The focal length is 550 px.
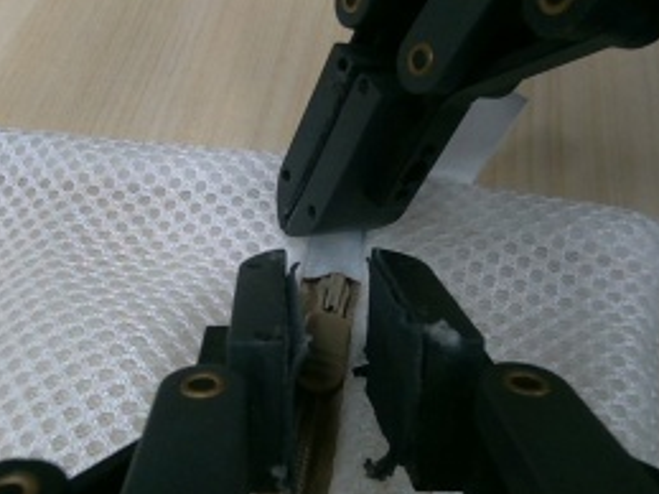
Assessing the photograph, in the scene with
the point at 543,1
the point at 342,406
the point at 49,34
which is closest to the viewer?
the point at 543,1

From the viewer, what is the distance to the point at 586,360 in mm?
108

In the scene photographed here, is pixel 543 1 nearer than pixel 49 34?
Yes

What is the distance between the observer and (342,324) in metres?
0.095

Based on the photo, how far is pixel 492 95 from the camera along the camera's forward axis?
0.092m

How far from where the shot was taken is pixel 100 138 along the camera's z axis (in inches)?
5.03

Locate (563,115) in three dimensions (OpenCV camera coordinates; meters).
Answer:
(0.063, -0.035, 0.155)

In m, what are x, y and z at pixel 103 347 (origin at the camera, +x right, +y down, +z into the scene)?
(-0.045, 0.020, 0.104)

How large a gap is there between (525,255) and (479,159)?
2.6 cm

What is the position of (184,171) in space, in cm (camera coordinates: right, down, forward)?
(-3.3, -1.7, 12.4)

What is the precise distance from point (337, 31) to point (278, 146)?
0.048m

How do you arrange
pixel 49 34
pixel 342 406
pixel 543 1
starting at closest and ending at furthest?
1. pixel 543 1
2. pixel 342 406
3. pixel 49 34

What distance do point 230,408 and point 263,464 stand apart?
0.011m

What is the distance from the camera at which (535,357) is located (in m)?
0.108

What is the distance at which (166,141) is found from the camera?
13.9 centimetres

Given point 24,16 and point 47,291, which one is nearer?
point 47,291

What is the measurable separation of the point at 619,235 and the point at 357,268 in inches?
2.25

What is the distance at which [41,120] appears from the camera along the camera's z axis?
0.453 feet

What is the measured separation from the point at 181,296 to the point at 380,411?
0.049 m

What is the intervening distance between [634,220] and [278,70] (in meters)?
0.096

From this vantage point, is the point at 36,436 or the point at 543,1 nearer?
the point at 543,1

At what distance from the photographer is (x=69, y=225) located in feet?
0.386

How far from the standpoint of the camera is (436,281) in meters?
0.083
